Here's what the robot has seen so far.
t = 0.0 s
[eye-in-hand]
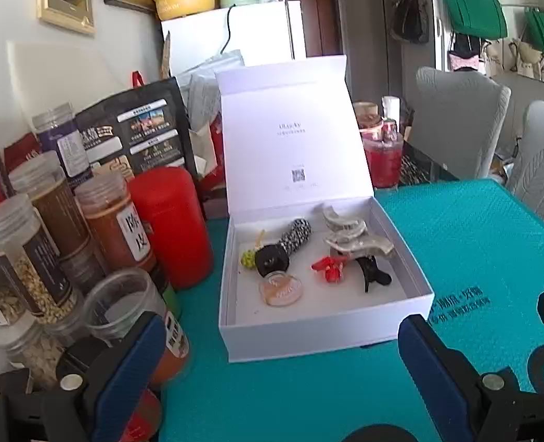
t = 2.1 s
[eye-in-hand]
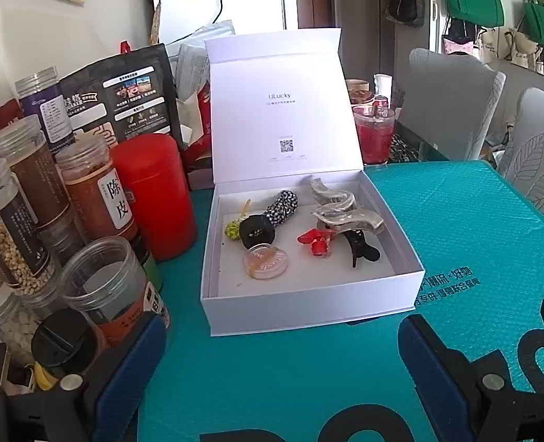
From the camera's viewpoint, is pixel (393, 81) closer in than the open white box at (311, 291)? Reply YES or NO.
NO

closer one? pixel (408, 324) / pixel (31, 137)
pixel (408, 324)

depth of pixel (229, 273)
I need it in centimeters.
38.6

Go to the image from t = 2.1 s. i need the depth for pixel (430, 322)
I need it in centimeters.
30.1

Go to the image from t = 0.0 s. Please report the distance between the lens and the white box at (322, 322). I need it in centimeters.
29.4

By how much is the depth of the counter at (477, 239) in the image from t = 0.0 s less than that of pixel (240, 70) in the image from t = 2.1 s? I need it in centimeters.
6.6

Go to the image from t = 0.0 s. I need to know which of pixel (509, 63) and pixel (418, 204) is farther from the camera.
pixel (509, 63)

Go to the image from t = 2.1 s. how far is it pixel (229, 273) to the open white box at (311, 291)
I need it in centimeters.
13.3

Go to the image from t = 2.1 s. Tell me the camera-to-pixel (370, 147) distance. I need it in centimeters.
57.5

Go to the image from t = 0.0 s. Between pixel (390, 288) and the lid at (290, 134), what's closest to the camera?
pixel (390, 288)

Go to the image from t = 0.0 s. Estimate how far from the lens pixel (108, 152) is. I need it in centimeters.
42.6

